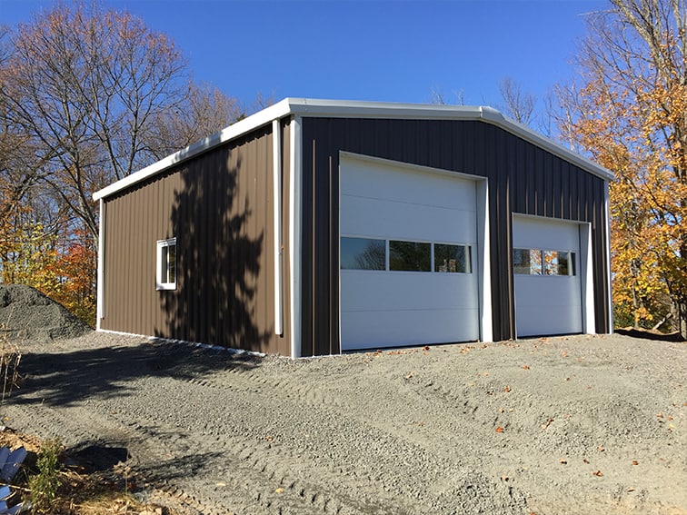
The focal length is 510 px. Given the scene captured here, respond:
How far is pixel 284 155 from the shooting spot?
311 inches

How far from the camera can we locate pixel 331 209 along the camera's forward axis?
316 inches

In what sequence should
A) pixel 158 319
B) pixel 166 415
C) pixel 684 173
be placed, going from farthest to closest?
pixel 684 173
pixel 158 319
pixel 166 415

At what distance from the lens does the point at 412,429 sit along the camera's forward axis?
5.25m

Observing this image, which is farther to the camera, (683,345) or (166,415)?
(683,345)

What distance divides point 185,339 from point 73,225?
16805 millimetres

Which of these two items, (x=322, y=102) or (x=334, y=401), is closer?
(x=334, y=401)

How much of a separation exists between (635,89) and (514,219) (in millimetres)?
10486

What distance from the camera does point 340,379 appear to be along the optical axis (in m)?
6.55

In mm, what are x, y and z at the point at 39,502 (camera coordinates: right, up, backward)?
(-1824, -1472, -3031)

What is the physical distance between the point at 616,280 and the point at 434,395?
15.4 metres

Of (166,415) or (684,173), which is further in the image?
(684,173)

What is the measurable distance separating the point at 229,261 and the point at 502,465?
19.4 feet

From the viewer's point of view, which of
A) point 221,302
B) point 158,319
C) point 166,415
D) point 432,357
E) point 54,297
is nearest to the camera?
point 166,415

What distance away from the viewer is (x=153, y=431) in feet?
16.2

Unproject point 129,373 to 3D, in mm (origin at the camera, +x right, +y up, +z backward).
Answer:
(-3198, -1738, -7551)

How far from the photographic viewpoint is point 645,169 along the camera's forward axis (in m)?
17.0

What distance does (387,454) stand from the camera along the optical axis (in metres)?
4.57

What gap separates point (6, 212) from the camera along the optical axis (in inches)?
773

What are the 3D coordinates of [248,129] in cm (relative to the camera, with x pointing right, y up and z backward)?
(-161, 217, -857)

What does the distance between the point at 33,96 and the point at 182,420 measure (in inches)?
700

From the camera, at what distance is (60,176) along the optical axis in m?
20.4

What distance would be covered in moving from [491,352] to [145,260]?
26.4 ft
